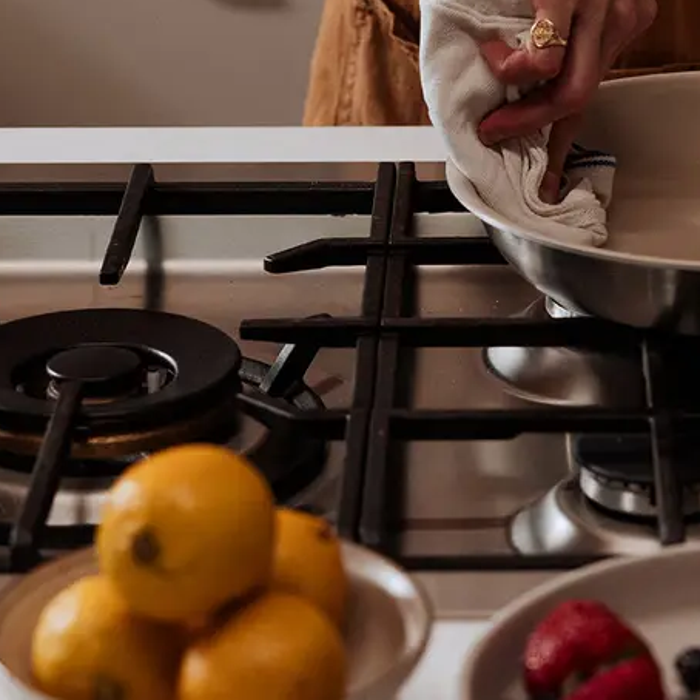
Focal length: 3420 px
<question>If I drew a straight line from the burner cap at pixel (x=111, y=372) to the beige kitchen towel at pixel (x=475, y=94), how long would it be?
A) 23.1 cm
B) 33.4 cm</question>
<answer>A</answer>
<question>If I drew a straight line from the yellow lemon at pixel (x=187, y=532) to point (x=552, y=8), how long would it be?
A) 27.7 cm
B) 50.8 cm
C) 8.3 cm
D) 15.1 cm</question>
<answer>B</answer>
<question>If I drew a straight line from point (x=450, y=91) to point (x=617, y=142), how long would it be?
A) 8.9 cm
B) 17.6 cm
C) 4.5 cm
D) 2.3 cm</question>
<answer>B</answer>
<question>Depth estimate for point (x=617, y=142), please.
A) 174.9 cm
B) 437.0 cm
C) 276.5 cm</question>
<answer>A</answer>
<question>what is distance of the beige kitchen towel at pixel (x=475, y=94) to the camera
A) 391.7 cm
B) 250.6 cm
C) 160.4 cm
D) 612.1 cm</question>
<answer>C</answer>
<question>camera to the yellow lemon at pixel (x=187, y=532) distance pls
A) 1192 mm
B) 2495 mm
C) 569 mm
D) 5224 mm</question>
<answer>A</answer>
